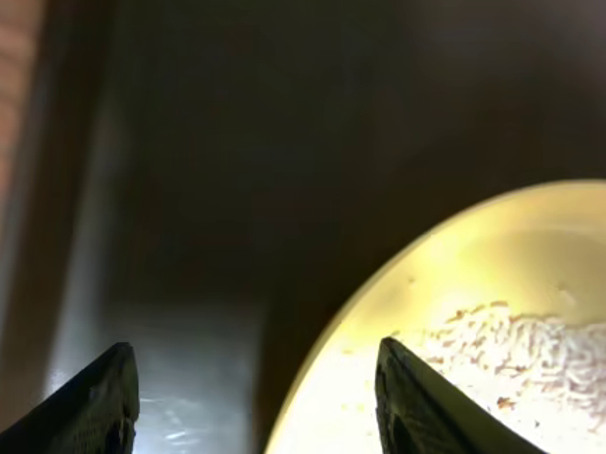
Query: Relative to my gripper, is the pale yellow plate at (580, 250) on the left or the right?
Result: Right.
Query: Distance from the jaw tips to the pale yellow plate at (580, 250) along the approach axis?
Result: 2.1 inches.
